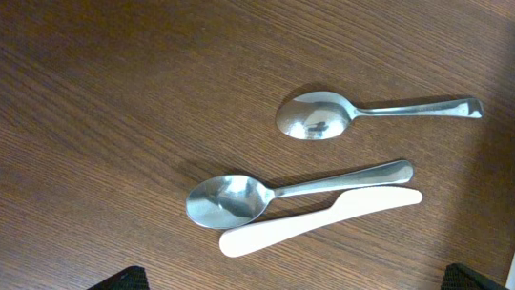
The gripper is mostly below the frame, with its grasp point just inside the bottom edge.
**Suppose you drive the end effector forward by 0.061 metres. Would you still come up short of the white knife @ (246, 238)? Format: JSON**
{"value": true}

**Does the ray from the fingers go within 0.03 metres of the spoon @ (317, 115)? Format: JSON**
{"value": true}

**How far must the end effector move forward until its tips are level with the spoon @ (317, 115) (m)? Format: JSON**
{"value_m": 0.189}

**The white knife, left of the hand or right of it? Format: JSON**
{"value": "left"}

